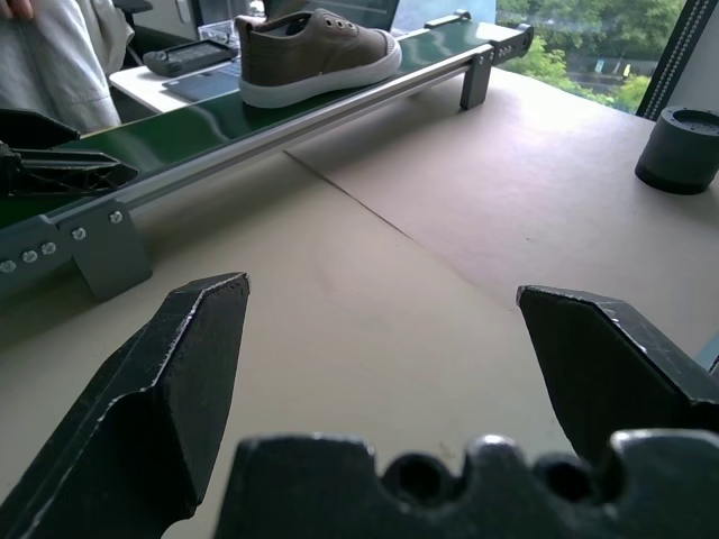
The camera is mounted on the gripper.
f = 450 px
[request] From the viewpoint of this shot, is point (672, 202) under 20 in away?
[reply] yep
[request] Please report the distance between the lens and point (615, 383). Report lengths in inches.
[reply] 2.7 in
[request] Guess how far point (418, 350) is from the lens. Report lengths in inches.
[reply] 9.5 in
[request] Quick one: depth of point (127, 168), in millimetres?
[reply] 258 mm
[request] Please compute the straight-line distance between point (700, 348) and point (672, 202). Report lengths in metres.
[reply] 0.162 m
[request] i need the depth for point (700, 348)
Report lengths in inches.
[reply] 9.3 in
